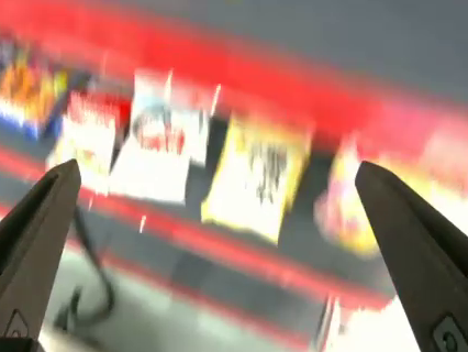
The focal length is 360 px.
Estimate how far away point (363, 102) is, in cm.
21.5
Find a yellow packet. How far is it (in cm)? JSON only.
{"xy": [249, 199], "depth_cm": 60.3}
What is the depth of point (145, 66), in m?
0.25
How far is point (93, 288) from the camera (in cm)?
106.8
